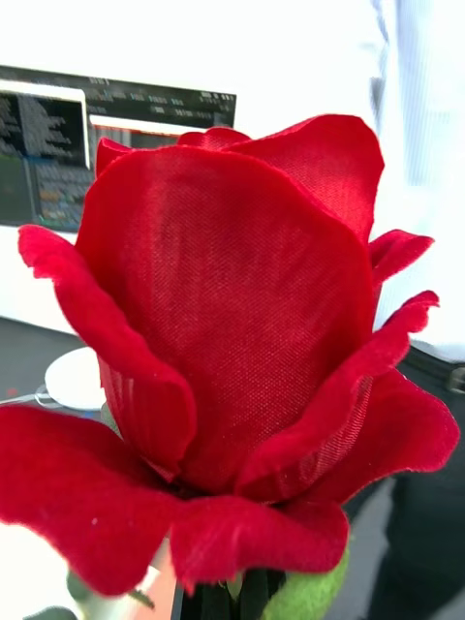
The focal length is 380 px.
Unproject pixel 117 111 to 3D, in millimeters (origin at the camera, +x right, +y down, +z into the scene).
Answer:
(-428, -778, 1471)

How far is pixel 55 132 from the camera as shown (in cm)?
150.5

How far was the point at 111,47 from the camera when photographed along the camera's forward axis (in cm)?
158.6

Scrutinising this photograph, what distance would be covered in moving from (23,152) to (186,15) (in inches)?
33.19

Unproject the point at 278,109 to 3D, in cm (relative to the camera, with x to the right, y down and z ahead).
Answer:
(20.5, -81.3, 152.6)

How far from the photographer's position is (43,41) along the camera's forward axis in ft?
5.40

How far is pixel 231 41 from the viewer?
146.3 centimetres

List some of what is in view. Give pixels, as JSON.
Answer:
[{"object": "red rose", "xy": [229, 357]}]

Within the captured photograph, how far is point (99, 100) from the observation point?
1.45 m

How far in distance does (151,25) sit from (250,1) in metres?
0.41

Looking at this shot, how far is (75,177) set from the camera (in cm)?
159.2

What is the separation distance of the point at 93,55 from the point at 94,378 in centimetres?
148.1

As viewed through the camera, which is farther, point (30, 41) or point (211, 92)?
point (30, 41)

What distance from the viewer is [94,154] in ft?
5.07

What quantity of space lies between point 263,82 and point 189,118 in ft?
1.08

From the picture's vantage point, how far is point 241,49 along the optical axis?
1.47m

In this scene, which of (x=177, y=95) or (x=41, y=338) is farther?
(x=41, y=338)
